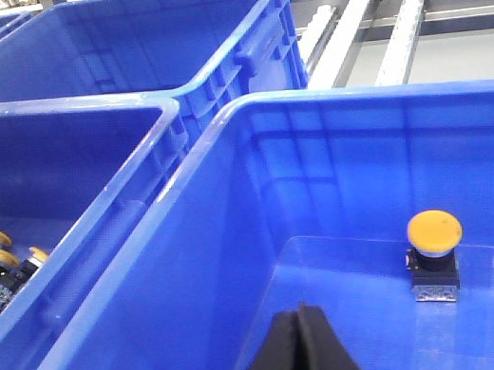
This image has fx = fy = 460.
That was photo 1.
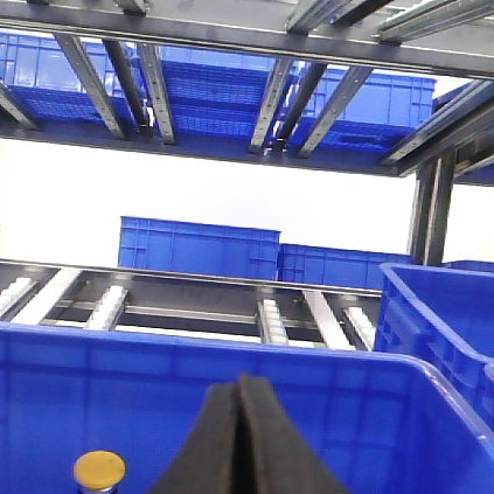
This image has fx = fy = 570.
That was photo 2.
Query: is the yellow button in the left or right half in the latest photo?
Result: left
